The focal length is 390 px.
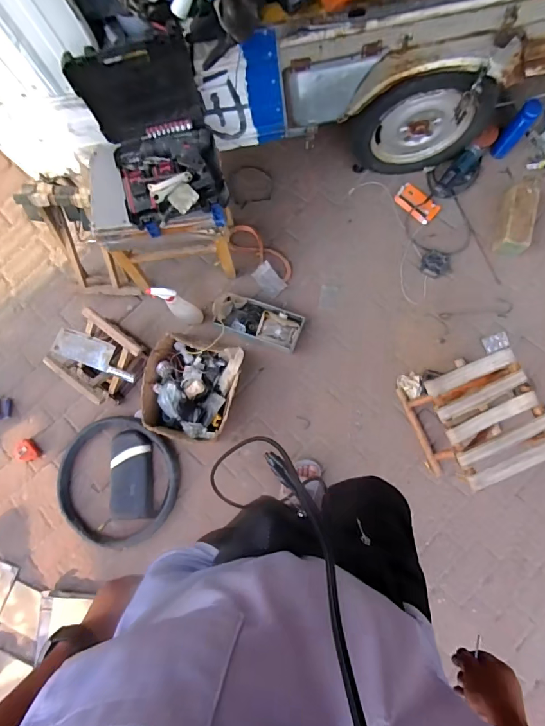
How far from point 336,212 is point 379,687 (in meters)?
1.451

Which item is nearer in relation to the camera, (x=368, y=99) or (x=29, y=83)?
(x=29, y=83)

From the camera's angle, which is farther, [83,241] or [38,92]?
[83,241]

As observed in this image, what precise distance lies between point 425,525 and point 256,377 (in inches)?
28.97

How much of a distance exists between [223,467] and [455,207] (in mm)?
1230

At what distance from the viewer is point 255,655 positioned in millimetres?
211

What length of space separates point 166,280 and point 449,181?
106.4 cm

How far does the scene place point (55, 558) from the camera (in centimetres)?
134.4

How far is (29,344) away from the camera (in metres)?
1.436

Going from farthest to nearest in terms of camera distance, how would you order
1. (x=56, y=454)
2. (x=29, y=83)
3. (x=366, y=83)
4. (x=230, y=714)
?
(x=56, y=454)
(x=366, y=83)
(x=29, y=83)
(x=230, y=714)

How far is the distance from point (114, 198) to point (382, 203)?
2.998ft

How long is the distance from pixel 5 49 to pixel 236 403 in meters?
1.048

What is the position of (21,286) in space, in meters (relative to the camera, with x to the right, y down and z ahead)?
(-0.949, -0.288, 1.489)

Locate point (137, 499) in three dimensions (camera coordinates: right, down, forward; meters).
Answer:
(-0.452, 0.459, 1.322)

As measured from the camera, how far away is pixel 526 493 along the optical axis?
1.285 m

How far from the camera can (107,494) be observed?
1.352 meters

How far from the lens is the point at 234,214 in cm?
144.3

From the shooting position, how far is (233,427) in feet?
4.409

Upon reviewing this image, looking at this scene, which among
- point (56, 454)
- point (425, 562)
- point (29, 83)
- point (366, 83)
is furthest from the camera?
point (56, 454)

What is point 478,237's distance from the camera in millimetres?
1386

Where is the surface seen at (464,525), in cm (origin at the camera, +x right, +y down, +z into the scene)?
(62.1, 52.7, 127.5)

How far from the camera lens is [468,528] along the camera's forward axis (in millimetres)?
1273

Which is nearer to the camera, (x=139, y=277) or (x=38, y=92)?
(x=38, y=92)
